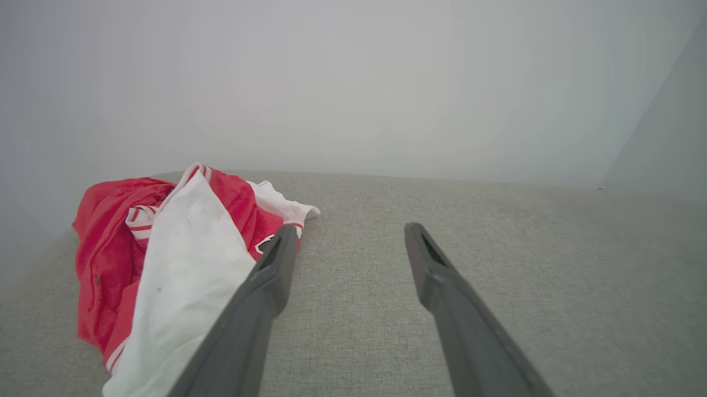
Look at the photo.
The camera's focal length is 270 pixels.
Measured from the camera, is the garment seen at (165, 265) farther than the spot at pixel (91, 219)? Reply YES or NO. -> NO.
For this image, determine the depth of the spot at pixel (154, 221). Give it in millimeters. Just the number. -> 189
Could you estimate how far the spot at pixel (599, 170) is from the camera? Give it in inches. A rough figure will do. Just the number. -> 26
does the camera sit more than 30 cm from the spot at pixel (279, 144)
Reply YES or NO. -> YES.
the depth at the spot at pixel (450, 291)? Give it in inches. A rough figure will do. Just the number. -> 3
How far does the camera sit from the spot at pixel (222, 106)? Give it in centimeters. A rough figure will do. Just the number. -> 52
